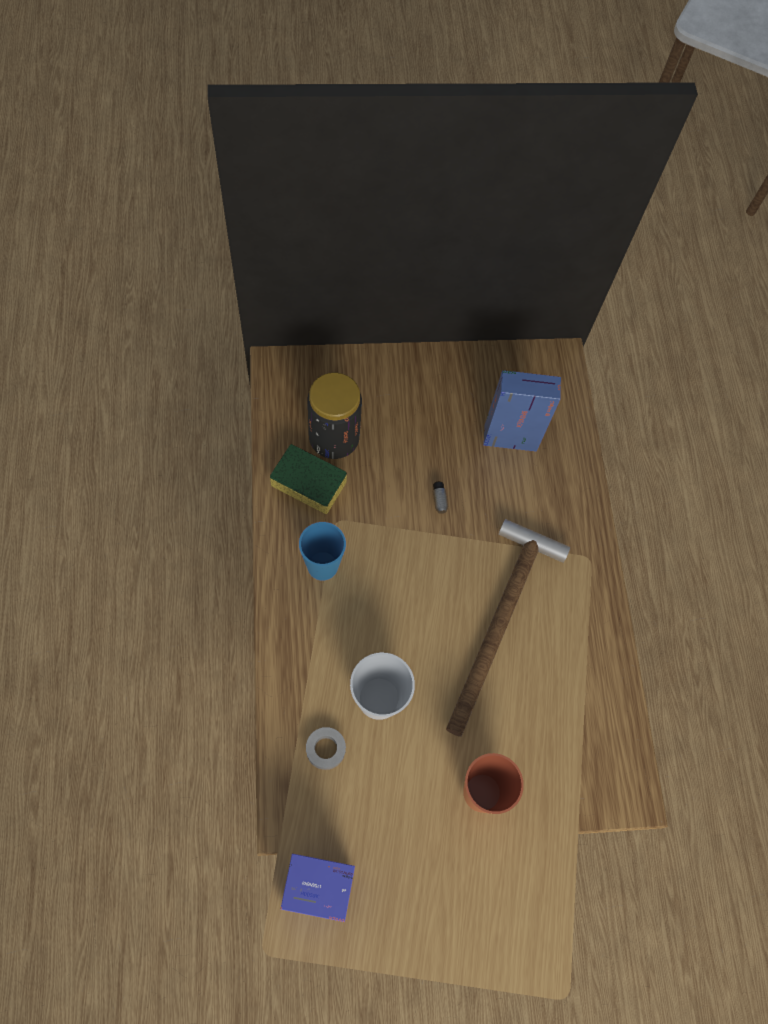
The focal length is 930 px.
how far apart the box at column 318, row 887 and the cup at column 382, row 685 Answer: 1 foot
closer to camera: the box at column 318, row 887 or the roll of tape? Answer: the box
